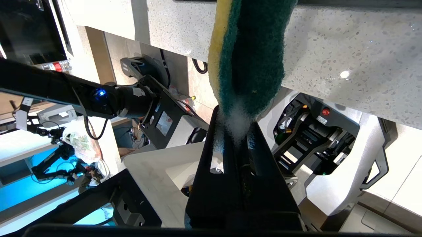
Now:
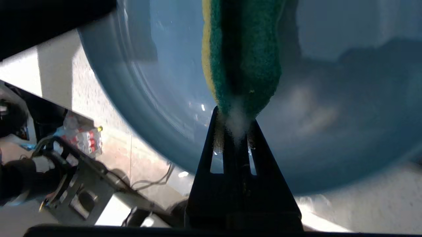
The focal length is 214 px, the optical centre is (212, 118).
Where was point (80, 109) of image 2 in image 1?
[157, 42]
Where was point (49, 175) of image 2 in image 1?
[141, 100]
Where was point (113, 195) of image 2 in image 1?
[182, 117]
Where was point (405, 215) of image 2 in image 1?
out of view
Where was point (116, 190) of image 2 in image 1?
[184, 113]
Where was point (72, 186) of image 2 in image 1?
[157, 112]
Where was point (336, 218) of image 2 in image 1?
[370, 104]
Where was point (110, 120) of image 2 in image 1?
[174, 46]
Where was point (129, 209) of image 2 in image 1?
[193, 128]
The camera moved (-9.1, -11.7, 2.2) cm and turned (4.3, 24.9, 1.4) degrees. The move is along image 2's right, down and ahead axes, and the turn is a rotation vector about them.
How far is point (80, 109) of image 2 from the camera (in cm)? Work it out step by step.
In image 1: (157, 42)
Lens distortion: small
Corrected for the turn = (157, 42) rotated by (-4.3, -24.9, -1.4) degrees = (38, 46)
Disparity in y = 46 - 109 = -63 px
Pixels from centre = 46 - 118 = -72 px
Depth = (focal length * move down - pixels from centre * move ahead) / disparity = (214 * (-11.7) - (-72) * 2.2) / (-63) = (-2503.8 - (-158.4)) / (-63) = -2345.4 / (-63) = 37.2 cm
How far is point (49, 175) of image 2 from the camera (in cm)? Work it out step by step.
In image 1: (141, 100)
Lens distortion: small
Corrected for the turn = (141, 100) rotated by (-4.3, -24.9, -1.4) degrees = (11, 117)
Disparity in y = 117 - 175 = -58 px
Pixels from centre = 117 - 118 = -1 px
Depth = (focal length * move down - pixels from centre * move ahead) / disparity = (214 * (-11.7) - (-1) * 2.2) / (-58) = (-2503.8 - (-2.2)) / (-58) = -2501.6 / (-58) = 43.1 cm
